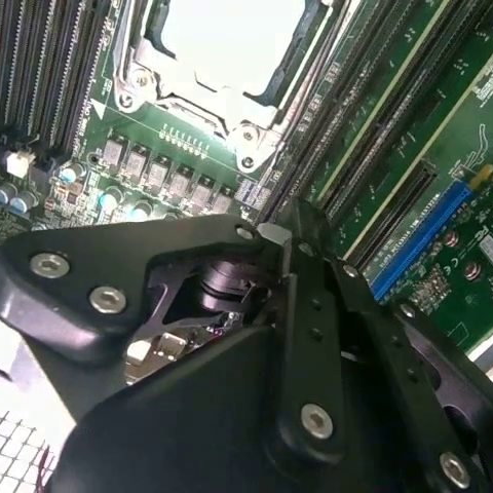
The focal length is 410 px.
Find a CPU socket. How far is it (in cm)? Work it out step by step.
Pixel: (226, 64)
Endpoints: (114, 86), (306, 86)
Apparent size = 306 - 114 = 192 px
Real size: about 7.7 cm
Depth = focal length * real size / apparent size = 410 * 7.7 / 192 = 16.4 cm
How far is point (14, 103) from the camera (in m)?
0.168
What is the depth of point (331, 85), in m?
0.159
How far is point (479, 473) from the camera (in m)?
0.067
